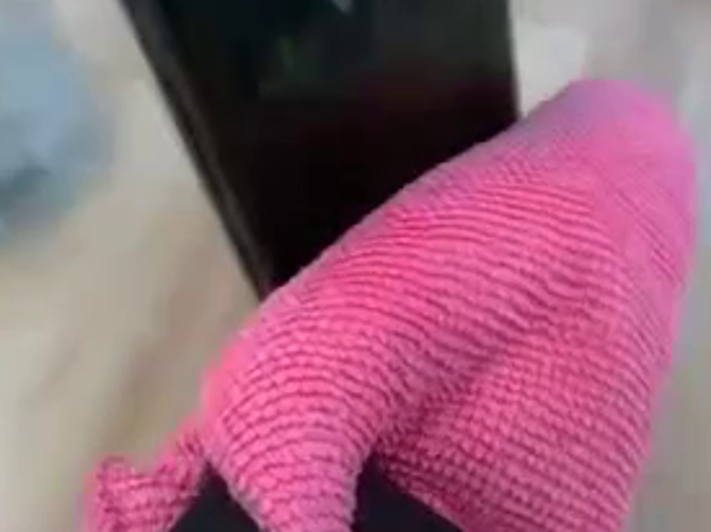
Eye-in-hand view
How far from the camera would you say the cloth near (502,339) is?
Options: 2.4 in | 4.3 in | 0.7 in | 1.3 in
4.3 in
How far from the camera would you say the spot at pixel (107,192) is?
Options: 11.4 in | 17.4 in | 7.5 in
11.4 in
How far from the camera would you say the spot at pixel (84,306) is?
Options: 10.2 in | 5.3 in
10.2 in
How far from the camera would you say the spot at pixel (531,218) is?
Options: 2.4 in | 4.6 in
4.6 in
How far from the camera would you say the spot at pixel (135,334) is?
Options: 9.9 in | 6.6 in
9.9 in
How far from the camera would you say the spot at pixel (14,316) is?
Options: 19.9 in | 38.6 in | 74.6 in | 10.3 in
10.3 in
